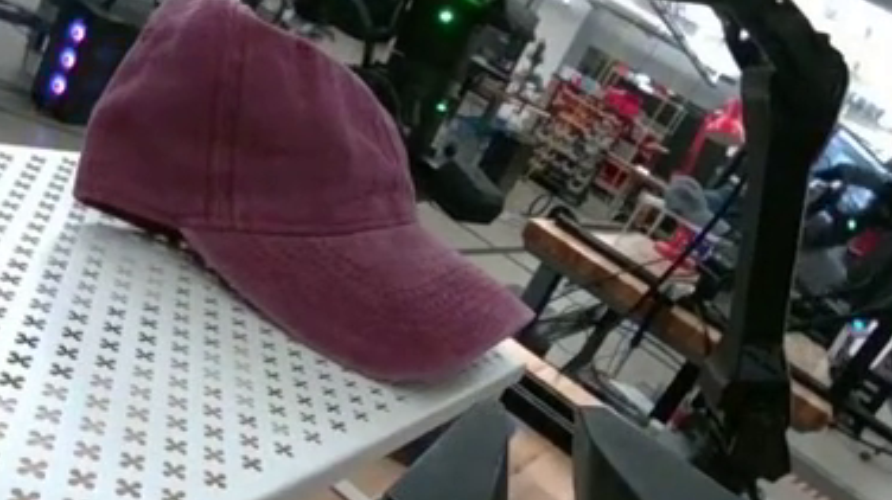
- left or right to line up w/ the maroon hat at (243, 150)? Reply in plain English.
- Left for the maroon hat.
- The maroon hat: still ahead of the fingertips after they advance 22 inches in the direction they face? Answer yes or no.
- no
